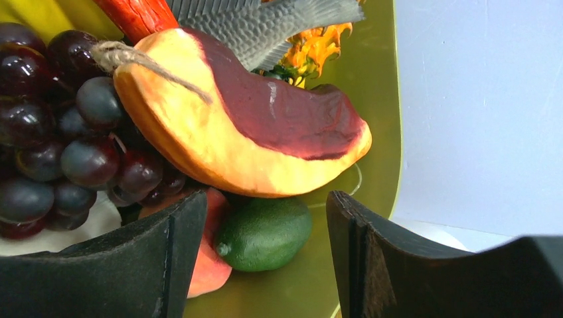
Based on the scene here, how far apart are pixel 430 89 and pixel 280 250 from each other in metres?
0.364

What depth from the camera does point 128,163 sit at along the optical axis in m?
0.127

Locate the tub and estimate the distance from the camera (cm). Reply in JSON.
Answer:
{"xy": [380, 99], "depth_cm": 29.3}

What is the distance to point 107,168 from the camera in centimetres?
11.9

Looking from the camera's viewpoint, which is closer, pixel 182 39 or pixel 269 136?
pixel 182 39

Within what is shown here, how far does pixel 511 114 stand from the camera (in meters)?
0.398

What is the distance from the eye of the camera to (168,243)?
3.78 inches

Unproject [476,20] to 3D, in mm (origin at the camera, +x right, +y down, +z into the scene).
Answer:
(236, -172, 345)

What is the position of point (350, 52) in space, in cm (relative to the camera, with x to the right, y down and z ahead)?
(7.1, -11.3, 29.5)

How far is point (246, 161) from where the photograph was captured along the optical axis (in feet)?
0.505

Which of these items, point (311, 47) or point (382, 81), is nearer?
point (311, 47)

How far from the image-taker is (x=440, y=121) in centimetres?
45.3

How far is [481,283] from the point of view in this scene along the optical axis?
43mm

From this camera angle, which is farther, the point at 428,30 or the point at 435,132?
the point at 435,132

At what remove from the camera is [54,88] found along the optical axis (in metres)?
0.114

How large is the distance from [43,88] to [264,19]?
11.3 centimetres

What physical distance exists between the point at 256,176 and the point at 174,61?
7.3 cm

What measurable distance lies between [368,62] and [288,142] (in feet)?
0.491
